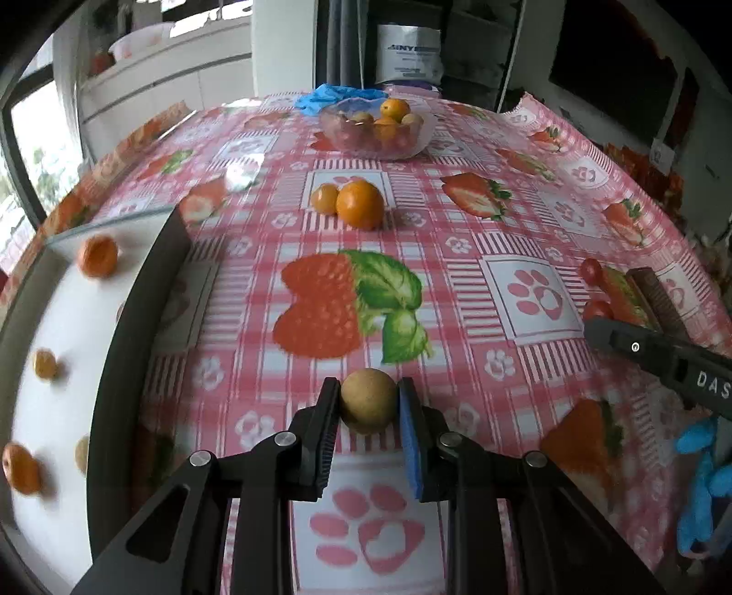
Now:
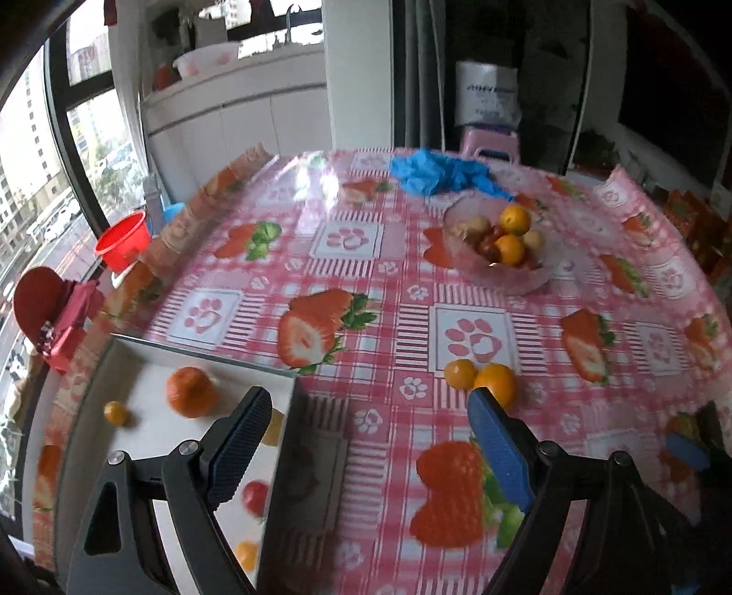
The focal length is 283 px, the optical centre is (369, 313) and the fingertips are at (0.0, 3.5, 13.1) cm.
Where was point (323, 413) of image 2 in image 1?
[202, 250]
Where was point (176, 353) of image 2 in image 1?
[90, 232]
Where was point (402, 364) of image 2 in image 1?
[277, 207]
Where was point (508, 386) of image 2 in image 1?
[370, 199]
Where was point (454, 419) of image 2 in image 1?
[322, 237]
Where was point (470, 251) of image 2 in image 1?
[344, 126]
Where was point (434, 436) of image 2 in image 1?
[301, 251]
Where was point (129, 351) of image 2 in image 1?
[57, 255]
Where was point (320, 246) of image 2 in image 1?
[222, 154]
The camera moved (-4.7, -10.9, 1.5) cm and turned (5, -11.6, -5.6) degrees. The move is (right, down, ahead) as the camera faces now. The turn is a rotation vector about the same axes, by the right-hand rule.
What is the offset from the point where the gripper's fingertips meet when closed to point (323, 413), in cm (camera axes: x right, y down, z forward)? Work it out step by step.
Same point in image 1: (202, 250)
Lens distortion: too large to triangulate
Estimated depth ~ 18.5 cm
Right of the camera ~ -3.2 cm
Down from the camera ~ 6.9 cm
From the fingertips = (right, down, depth) - fingertips = (-3.2, 6.9, 18.5) - (0.0, 3.5, 13.1) = (-3.2, 3.4, 5.4) cm
Would the fingertips close on that exact spot? no
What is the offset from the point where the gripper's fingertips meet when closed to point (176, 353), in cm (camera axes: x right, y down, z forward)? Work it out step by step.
Same point in image 1: (90, 232)
Lens distortion: too large to triangulate
Estimated depth ~ 18.1 cm
Right of the camera ~ -15.0 cm
Down from the camera ~ 3.1 cm
From the fingertips = (right, down, depth) - fingertips = (-15.0, 3.1, 18.1) - (0.0, 3.5, 13.1) = (-15.0, -0.4, 5.0) cm
Would the fingertips close on that exact spot? no
